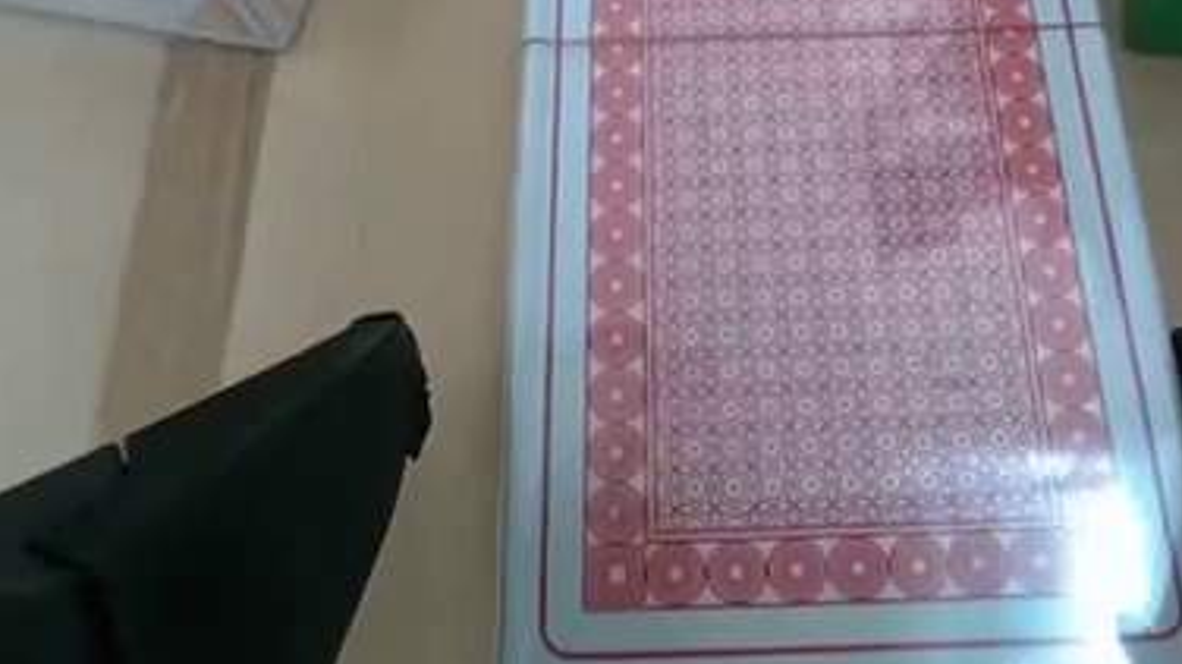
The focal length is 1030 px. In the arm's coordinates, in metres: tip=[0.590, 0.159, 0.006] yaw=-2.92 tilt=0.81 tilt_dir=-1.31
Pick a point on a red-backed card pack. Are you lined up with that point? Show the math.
Red-backed card pack: at (831, 284)
Going straight down, the gripper lands at: (798, 365)
Gap right in the image ≈ 0.004 m
Gap up in the image ≈ 0.008 m
Image right, in the arm's axes = (cos(yaw), sin(yaw)) = (cos(-2.92), sin(-2.92)) = (-0.976, -0.220)
Image up, in the arm's axes = (-sin(yaw), cos(yaw)) = (0.220, -0.976)
Move = gap right · image right + gap up · image up = 0.004 · (-0.976, -0.220) + 0.008 · (0.220, -0.976) = (-0.002, -0.009) m
Target = tip + move = (0.590, 0.159) + (-0.002, -0.009) = (0.588, 0.150) m
Length of the move = √((-0.002)² + (-0.009)²) = 0.009 m
Lined up (within 0.02 m)? 0.009 < 0.02, so yes
